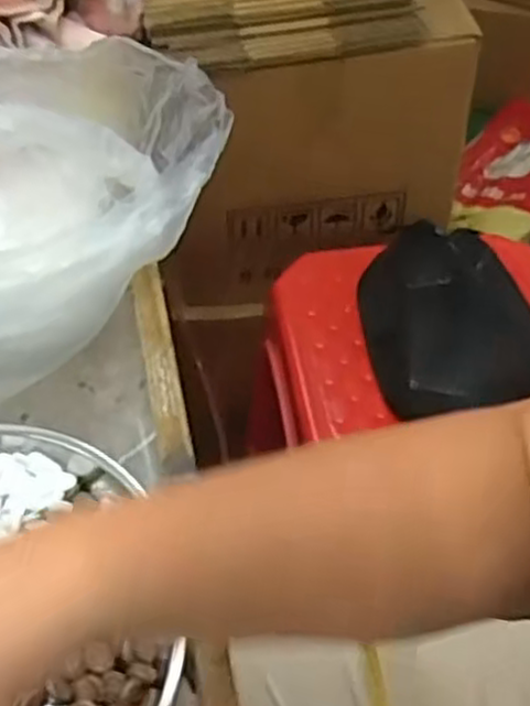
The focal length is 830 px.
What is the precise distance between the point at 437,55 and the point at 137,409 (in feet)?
1.56

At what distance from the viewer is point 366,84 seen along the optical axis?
787mm

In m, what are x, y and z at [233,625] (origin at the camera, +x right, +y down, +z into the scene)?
(-0.012, 0.095, 0.299)

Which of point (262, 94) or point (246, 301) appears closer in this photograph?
point (262, 94)

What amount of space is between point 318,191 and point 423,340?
24.8 centimetres

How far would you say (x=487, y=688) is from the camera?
45.0 centimetres

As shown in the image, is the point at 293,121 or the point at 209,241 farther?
the point at 209,241

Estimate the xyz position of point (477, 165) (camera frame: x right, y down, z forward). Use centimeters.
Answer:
(40.3, -35.8, 158.3)

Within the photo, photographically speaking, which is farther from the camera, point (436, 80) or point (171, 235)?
point (436, 80)

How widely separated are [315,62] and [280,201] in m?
0.17

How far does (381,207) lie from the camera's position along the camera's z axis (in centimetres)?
90.8

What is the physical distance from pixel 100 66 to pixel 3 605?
0.39 m

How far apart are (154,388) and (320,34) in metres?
0.41

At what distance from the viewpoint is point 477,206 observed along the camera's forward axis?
1.48m

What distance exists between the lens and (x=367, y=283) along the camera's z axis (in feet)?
2.50

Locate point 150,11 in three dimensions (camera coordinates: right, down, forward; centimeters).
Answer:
(-10.2, -30.4, 71.2)

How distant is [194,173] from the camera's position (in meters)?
0.52

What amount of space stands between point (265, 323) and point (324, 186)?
0.19 m

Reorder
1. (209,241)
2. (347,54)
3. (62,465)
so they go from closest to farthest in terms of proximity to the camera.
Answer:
(62,465), (347,54), (209,241)

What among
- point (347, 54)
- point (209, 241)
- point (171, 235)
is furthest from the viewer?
point (209, 241)

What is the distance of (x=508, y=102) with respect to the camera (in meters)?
1.67

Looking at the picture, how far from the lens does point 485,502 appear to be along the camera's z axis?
0.31 metres

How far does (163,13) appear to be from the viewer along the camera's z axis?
708 millimetres
